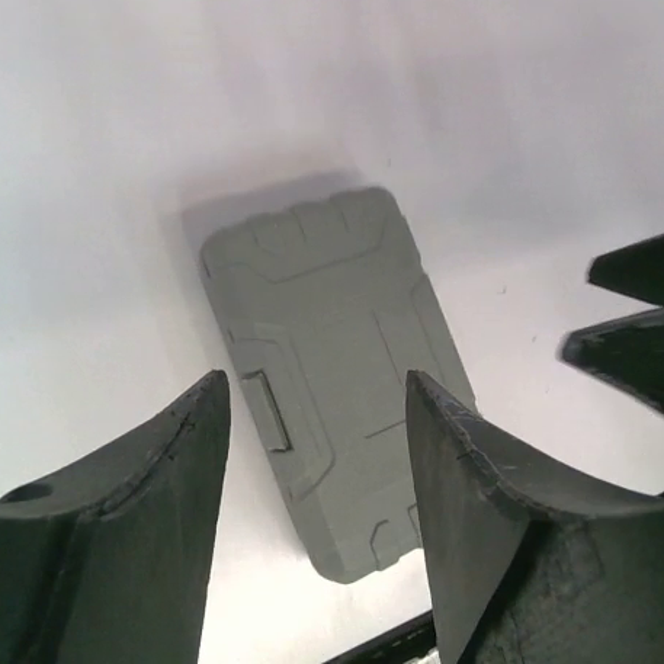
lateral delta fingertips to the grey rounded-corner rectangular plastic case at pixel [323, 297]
Approximately 0.2 centimetres right.
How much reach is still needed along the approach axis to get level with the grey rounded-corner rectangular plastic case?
About 12.5 centimetres.
